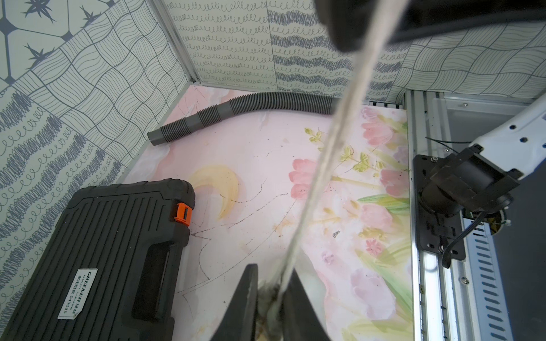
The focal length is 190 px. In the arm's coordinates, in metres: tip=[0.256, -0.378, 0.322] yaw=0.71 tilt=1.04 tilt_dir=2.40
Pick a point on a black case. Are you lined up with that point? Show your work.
Black case: at (118, 232)
Going straight down, the gripper lands at: (269, 274)
Offset right in the picture ≈ -0.346 m
Offset up in the picture ≈ 0.089 m
Picture right, in the arm's axes = (cos(yaw), sin(yaw)) = (cos(0.71), sin(0.71)) = (0.758, 0.652)
Picture up, in the arm's axes = (-sin(yaw), cos(yaw)) = (-0.652, 0.758)
Move = offset right * picture right + offset up * picture up = -0.346 * (0.758, 0.652) + 0.089 * (-0.652, 0.758) = (-0.320, -0.158) m
New position = tip + move = (0.256, -0.378) + (-0.320, -0.158) = (-0.064, -0.536) m
Length of the move = sqrt((-0.320)^2 + (-0.158)^2) = 0.357 m
Lined up (within 0.02 m)? 0.357 >= 0.02, so no
